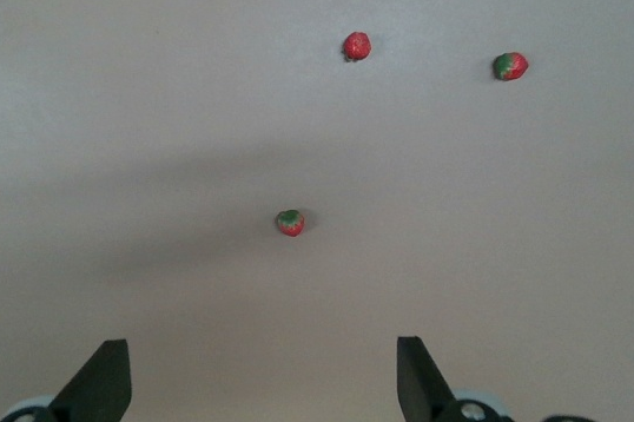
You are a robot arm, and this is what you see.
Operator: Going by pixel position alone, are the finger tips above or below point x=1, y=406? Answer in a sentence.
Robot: The finger tips appear above point x=1, y=406 in the frame.
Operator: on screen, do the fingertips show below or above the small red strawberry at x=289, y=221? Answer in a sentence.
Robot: In the picture, the fingertips are below the small red strawberry at x=289, y=221.
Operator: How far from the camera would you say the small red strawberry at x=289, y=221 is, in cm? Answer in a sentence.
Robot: It's about 58.1 cm away.
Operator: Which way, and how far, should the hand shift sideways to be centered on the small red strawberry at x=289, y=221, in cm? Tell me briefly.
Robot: For the small red strawberry at x=289, y=221: 0.9 cm right.
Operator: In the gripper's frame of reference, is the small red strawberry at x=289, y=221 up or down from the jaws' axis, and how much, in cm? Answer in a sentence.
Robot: The up/down offset of the small red strawberry at x=289, y=221 from the tool axis, in the gripper's frame, is 4.2 cm down.
